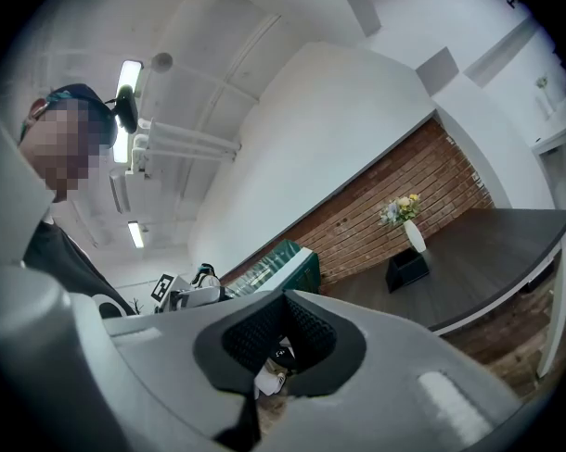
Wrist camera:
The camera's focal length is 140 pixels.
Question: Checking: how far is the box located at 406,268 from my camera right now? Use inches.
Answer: I'd estimate 18.0 inches.

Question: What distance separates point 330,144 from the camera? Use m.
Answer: About 0.970 metres from the camera.

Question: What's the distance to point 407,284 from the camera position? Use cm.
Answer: I'd estimate 45.7 centimetres.

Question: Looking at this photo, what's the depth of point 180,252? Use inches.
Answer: Depth: 139.1 inches.

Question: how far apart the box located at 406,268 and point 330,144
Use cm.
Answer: 97.5 centimetres

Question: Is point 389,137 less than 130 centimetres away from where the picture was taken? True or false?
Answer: true

